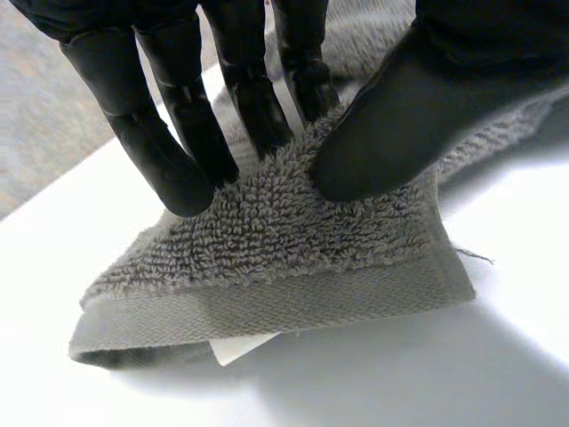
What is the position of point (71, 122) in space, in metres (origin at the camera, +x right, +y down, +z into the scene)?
(-0.343, -0.151, 0.555)

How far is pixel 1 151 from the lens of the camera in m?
0.531

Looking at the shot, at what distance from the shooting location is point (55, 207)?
449 mm

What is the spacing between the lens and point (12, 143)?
1.750 ft

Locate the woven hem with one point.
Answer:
[284, 303]

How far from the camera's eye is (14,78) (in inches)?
19.87

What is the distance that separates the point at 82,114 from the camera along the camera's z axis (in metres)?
0.557

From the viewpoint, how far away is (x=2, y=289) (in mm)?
324

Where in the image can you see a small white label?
[238,348]

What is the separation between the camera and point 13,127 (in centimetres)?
52.6

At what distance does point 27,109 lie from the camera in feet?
1.722
